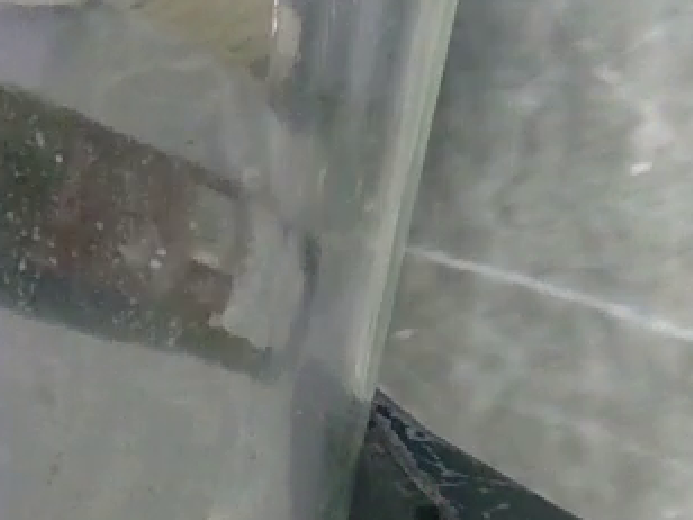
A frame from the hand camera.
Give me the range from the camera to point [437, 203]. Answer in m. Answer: 0.410 meters.
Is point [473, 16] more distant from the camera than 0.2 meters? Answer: Yes.
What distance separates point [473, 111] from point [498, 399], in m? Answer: 0.121 meters.
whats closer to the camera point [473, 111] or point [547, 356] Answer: Point [547, 356].
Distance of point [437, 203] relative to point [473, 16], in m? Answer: 0.084 meters.
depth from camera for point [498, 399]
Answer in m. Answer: 0.365 meters.
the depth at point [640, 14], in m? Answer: 0.377 meters.
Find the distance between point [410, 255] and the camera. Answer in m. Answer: 0.412 meters.
